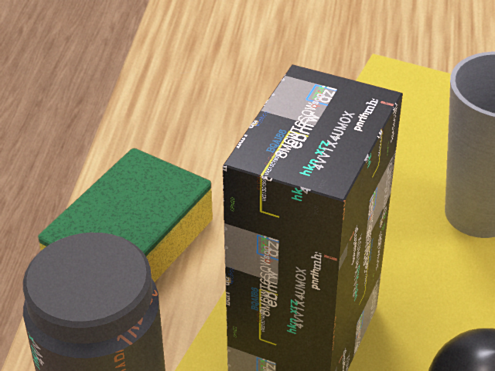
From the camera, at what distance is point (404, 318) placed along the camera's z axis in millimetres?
656

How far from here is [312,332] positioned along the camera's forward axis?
56.0cm

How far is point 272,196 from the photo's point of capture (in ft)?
1.659

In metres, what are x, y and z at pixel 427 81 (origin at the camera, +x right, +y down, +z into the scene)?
(0.140, -0.081, 0.829)

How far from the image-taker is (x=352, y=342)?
24.15 inches

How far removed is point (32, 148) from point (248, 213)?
1.530 meters

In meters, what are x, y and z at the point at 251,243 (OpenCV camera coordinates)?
(0.002, 0.029, 0.534)

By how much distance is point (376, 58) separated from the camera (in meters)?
0.852

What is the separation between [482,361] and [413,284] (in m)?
0.129

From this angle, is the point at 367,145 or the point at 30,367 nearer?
the point at 367,145

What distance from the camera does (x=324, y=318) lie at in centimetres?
54.8

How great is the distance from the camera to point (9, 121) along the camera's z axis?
205.0cm

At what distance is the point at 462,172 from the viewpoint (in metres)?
0.672

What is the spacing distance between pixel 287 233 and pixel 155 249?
0.163m

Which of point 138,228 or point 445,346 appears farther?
point 138,228

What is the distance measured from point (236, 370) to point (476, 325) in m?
0.153

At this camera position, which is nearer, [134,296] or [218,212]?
[134,296]
